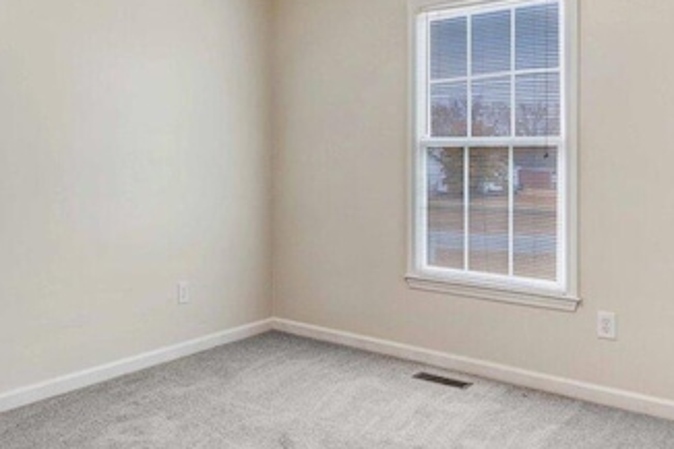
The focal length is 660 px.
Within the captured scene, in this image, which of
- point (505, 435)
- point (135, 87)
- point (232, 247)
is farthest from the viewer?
point (232, 247)

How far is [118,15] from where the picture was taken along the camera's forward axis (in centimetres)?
347

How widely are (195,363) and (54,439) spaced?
1168 mm

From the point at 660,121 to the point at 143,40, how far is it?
2.68 metres

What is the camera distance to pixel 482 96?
12.4ft

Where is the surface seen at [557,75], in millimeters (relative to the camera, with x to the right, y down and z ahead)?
(1128, -783, 3541)

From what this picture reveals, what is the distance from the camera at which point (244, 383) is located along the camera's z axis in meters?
3.56

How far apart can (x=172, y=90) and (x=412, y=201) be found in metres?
1.58

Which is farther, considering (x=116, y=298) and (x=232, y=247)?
(x=232, y=247)

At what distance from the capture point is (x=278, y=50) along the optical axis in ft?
14.9

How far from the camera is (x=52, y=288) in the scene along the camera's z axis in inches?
128

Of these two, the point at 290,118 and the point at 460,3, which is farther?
the point at 290,118

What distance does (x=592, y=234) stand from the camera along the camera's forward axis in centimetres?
347

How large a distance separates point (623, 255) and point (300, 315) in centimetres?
207

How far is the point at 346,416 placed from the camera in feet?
10.4

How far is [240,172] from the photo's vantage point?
439cm

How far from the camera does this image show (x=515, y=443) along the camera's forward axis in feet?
9.70

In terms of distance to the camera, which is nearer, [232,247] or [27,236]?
[27,236]

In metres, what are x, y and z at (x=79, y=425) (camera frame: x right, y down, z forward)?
(-1.15, 0.89, 2.93)

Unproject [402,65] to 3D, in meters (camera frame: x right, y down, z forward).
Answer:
(0.38, -0.97, 4.01)

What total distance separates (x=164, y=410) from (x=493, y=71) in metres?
2.48

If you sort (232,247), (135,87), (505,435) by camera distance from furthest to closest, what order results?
(232,247)
(135,87)
(505,435)

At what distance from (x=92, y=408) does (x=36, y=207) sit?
39.4 inches
